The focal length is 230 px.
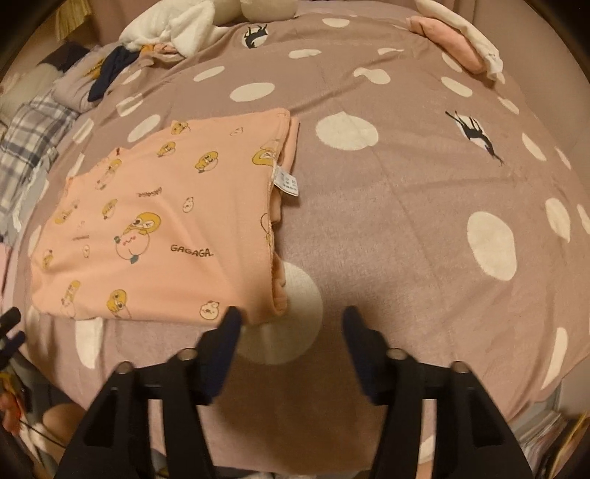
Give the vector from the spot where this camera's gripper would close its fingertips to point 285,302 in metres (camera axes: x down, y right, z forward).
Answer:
(-0.007, -0.006, 0.006)

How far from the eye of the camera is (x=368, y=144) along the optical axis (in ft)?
0.613

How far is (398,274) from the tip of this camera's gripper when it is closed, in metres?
0.071

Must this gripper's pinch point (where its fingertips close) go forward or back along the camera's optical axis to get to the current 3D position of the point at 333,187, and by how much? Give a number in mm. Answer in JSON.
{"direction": "forward", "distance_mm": 40}

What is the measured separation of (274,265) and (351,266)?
49 millimetres

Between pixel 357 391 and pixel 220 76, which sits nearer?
pixel 357 391

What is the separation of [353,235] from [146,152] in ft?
0.781

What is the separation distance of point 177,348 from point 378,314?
131 mm

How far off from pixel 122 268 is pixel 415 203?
232 mm

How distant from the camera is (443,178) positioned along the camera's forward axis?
0.166 meters

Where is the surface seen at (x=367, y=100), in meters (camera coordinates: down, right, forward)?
(-0.188, 0.090, 0.222)

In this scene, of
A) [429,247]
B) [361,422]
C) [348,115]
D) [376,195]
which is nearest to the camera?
[361,422]

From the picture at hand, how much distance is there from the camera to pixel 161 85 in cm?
32.1

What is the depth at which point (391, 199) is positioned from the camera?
0.161 metres

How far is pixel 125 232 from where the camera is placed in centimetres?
14.8

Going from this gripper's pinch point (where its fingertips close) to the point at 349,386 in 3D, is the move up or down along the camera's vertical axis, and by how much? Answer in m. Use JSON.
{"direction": "down", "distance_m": 0.041}

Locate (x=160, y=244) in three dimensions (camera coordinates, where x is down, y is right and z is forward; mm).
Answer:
(-6, -95, 142)

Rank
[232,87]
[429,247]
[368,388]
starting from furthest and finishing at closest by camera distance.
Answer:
[232,87] → [429,247] → [368,388]

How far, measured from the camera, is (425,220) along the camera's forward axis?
15.1 cm

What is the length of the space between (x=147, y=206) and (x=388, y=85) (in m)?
0.337

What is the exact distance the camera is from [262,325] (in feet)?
0.433

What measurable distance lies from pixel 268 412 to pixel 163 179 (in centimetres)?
20.0

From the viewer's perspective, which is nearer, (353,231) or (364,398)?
(364,398)

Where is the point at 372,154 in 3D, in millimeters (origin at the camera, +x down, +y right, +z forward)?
(-88, 70, 181)

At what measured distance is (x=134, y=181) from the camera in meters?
0.180

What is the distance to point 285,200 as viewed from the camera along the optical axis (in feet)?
0.552
